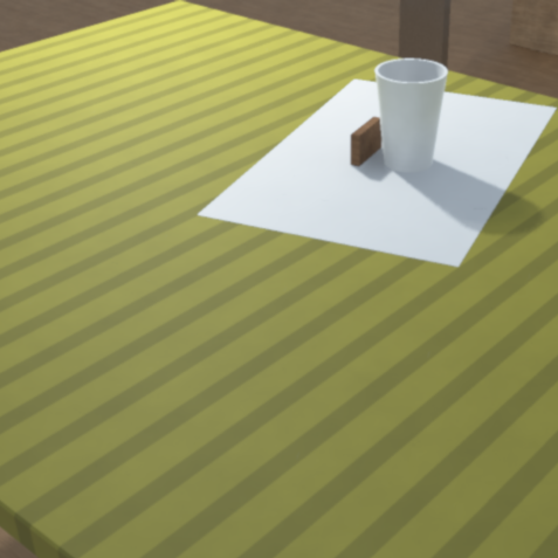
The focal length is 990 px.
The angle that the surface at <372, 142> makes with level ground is 90 deg.
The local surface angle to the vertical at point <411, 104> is 6 deg.
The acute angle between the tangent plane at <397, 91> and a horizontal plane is 84 deg.
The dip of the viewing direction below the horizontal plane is 31 deg.
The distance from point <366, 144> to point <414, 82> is 11.1 centimeters.
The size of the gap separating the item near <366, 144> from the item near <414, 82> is 1.3 centimeters.
